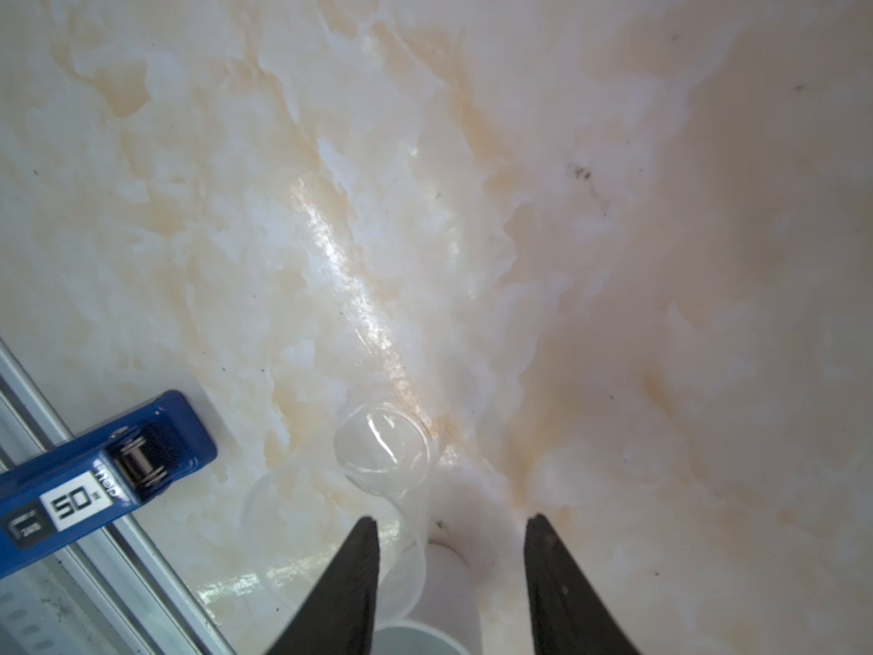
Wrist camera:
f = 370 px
**Pushing the small white cup located at (446, 584) in a straight line until it touches the blue clamp located at (69, 487): which way does the small white cup located at (446, 584) travel in the camera's view, left or right?**
left

**If the robot grabbed the blue clamp located at (69, 487) when it meant to grab the small white cup located at (446, 584), did it err to the right or left?**
left

